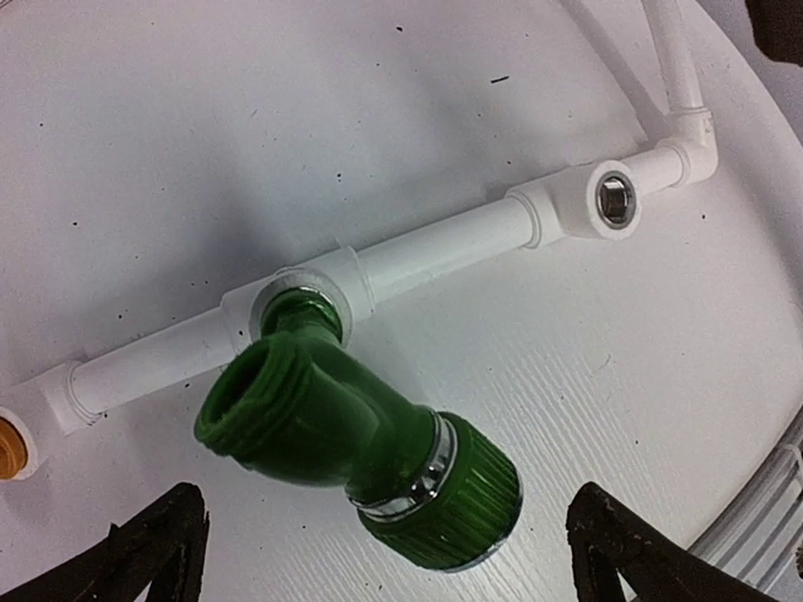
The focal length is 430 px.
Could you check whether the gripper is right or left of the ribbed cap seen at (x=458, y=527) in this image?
Left
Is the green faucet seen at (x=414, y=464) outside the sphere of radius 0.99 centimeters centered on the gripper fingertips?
Yes
